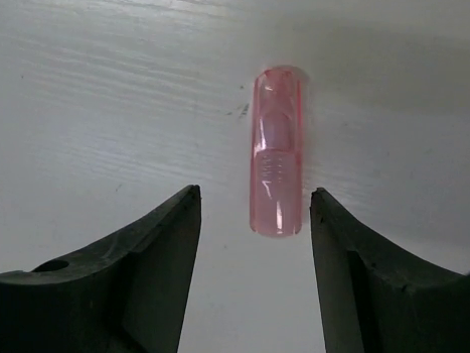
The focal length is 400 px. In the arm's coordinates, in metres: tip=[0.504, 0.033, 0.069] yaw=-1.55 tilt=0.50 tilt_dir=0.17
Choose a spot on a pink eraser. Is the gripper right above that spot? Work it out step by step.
Pink eraser: at (277, 152)
Where the gripper would land: (265, 152)
Error right in the image ≈ 0.005 m
Error up in the image ≈ 0.001 m
Image right, in the arm's axes = (cos(yaw), sin(yaw)) = (cos(-1.55), sin(-1.55)) = (0.021, -1.000)
Image up, in the arm's axes = (-sin(yaw), cos(yaw)) = (1.000, 0.021)
Move = error right × image right + error up × image up = 0.005 × (0.021, -1.000) + 0.001 × (1.000, 0.021) = (0.001, -0.005) m
Goal = tip + move = (0.504, 0.033) + (0.001, -0.005) = (0.505, 0.028) m
Length of the move = √(0.001² + (-0.005)²) = 0.005 m
Lined up (within 0.02 m)? 0.005 < 0.02, so yes
